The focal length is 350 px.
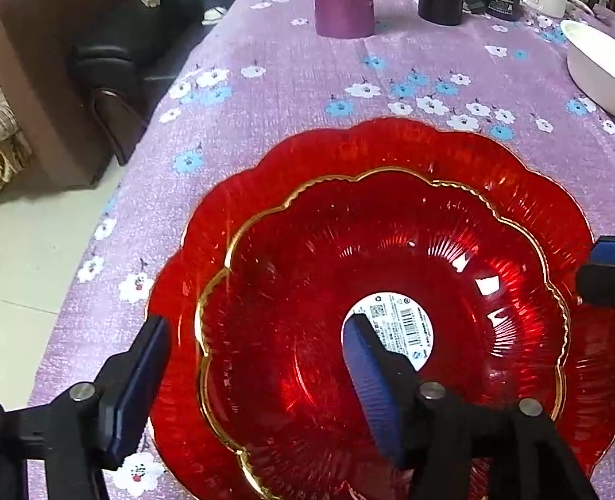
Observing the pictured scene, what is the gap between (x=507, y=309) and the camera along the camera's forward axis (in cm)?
15.1

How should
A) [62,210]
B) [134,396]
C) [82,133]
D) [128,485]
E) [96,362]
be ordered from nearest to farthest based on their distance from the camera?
[134,396], [128,485], [96,362], [82,133], [62,210]

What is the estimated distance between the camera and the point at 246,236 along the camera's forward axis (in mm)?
160

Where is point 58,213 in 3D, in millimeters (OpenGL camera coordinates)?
(-1057, 145, -1229)

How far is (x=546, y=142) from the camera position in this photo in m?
0.229

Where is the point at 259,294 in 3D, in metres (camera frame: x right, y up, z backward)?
(-0.022, -0.021, -0.160)

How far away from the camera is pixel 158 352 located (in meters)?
0.099

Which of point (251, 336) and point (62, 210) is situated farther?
point (62, 210)

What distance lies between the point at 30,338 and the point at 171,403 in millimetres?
1275

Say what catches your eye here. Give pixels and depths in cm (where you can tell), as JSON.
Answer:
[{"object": "red plate", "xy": [598, 358]}, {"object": "red bowl", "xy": [374, 278], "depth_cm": 17.3}]

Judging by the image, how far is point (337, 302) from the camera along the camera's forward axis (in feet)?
0.550

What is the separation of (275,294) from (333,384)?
5.0 cm

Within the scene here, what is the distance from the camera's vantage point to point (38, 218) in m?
1.222

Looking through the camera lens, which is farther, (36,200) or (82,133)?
(36,200)

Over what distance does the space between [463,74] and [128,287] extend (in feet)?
1.061

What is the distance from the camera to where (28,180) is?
1282 mm

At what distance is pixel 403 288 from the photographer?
17.0cm

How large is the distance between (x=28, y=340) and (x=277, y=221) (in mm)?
1281
